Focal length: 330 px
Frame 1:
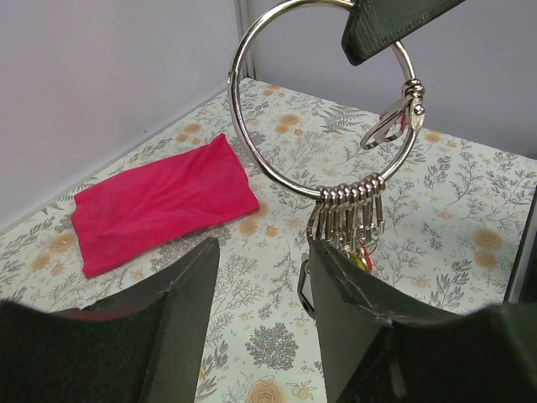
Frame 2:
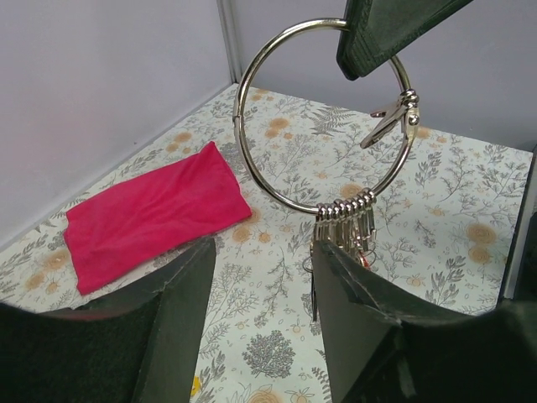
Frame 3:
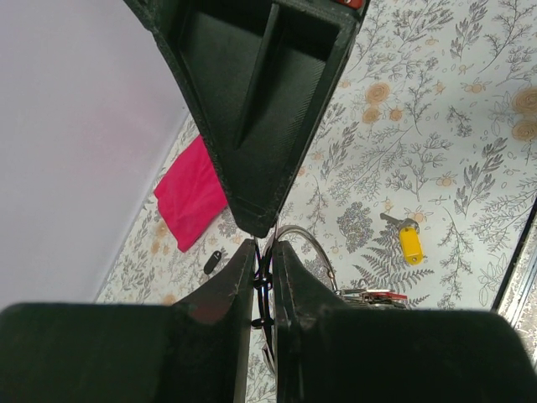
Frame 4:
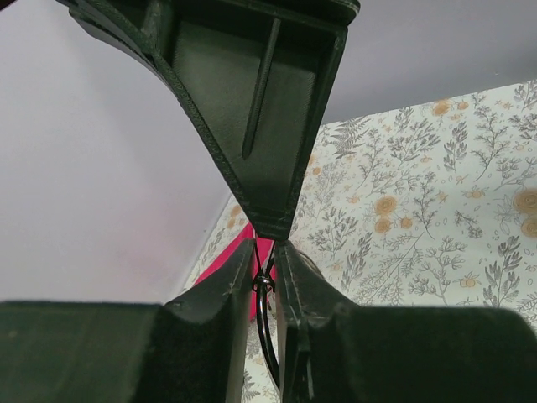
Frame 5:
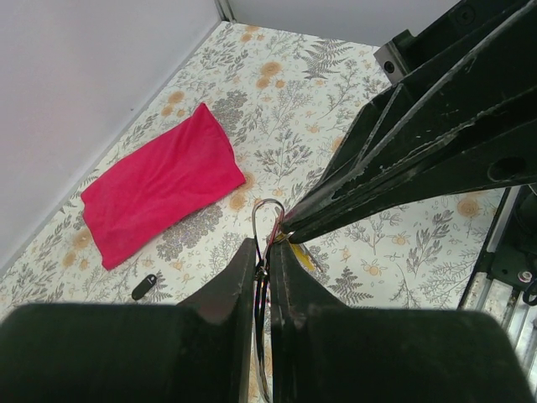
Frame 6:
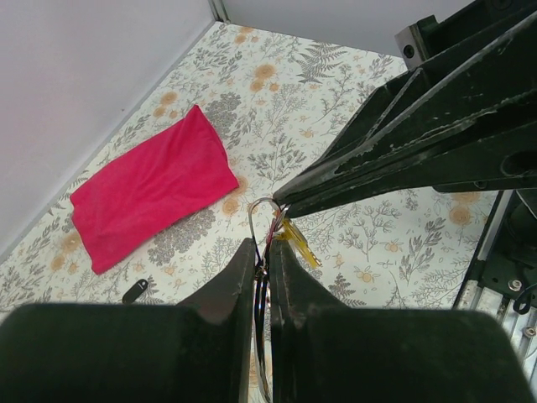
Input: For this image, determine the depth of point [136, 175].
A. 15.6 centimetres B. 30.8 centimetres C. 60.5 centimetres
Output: C
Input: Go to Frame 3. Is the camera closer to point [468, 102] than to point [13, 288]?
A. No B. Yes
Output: B
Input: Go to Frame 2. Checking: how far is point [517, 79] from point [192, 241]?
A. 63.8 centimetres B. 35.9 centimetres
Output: A
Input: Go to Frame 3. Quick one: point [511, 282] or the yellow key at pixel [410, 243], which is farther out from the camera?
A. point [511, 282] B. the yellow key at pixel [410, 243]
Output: B
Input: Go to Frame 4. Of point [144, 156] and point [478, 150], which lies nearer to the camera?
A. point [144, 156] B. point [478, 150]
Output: B
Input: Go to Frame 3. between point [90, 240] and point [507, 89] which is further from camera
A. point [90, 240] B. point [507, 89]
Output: A
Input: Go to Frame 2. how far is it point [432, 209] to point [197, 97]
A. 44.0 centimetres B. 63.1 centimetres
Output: B
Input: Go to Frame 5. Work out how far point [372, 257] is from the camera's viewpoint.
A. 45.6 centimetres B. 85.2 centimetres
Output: A
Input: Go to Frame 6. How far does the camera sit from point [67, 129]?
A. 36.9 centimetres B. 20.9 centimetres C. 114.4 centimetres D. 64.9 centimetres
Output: D
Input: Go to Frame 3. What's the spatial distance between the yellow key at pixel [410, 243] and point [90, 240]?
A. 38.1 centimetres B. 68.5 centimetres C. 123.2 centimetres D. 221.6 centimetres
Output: B
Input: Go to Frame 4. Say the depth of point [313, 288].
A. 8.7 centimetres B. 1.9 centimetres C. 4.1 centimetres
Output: A
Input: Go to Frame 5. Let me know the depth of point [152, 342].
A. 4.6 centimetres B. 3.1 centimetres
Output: B
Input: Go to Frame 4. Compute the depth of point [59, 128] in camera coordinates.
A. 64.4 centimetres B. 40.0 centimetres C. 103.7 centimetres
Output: A
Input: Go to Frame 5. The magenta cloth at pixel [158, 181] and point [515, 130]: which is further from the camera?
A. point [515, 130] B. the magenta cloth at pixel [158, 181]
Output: B
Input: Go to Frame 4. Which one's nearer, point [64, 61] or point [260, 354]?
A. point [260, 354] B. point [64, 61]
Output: A
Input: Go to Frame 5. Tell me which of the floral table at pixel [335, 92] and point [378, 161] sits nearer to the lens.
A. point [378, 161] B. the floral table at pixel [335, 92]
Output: A
